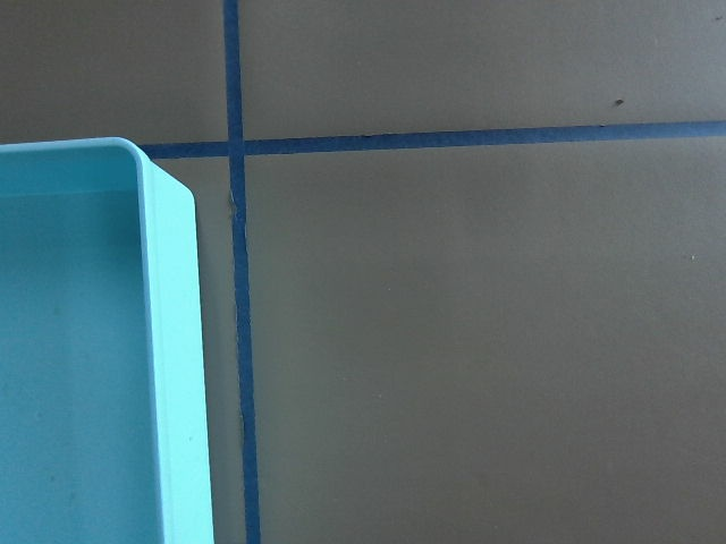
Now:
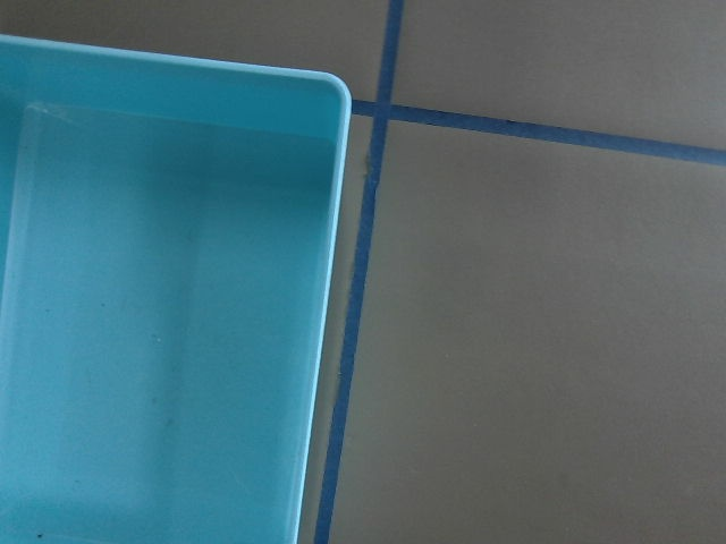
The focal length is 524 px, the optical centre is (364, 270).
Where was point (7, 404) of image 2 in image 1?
out of view
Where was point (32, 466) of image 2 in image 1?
out of view
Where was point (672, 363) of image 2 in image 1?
[528, 322]
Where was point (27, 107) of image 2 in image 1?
out of view
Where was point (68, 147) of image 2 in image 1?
out of view
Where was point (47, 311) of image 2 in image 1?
out of view
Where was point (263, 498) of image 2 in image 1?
out of view
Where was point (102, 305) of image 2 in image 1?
out of view
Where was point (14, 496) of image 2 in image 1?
out of view
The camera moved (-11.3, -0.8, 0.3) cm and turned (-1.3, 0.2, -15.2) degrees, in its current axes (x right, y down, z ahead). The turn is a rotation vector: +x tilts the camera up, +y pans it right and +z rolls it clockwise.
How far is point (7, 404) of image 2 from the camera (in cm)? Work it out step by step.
In image 1: out of view, so can't triangulate
Depth ≈ 36.4 cm
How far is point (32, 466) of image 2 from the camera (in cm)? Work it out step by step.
In image 1: out of view, so can't triangulate
Depth ≈ 36.5 cm
